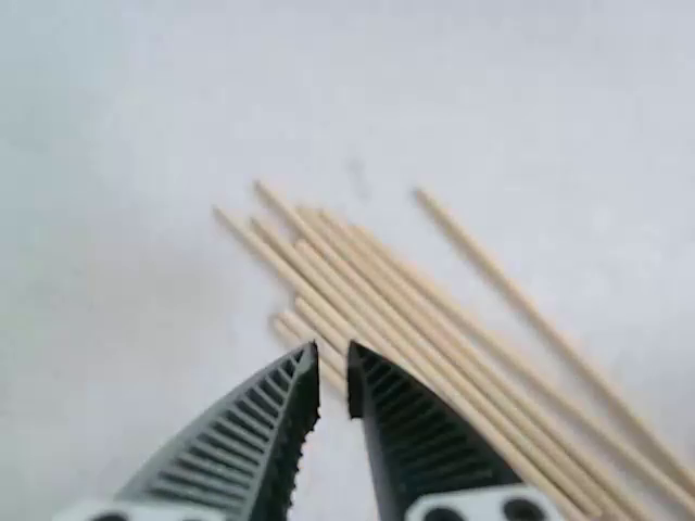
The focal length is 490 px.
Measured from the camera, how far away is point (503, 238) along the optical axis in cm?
22.1

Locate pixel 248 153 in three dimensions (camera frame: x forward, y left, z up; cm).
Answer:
(22.3, 4.1, 4.6)

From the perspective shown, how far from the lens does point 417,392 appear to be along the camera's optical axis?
110 millimetres

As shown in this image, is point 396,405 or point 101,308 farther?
point 101,308

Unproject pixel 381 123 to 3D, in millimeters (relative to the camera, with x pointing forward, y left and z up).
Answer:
(227, -20, 61)

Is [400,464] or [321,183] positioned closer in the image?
[400,464]

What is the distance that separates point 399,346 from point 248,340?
0.064 meters

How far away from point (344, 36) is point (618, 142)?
0.137m

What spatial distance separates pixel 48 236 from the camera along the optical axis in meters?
0.215

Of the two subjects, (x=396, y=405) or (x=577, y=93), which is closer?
(x=396, y=405)

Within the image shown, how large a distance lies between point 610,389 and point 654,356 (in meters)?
0.026

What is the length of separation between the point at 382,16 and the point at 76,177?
0.161 m

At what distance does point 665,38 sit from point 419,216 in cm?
15.3

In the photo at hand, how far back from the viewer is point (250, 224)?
0.219 metres

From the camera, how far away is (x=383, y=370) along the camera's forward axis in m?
0.121

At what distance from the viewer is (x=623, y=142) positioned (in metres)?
0.230

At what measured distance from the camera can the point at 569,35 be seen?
0.241 metres

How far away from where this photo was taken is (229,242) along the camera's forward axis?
0.711 ft

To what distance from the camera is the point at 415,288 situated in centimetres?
21.7

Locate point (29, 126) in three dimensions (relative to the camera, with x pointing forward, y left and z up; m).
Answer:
(0.225, 0.140, 0.059)

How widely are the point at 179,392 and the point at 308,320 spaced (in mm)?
60
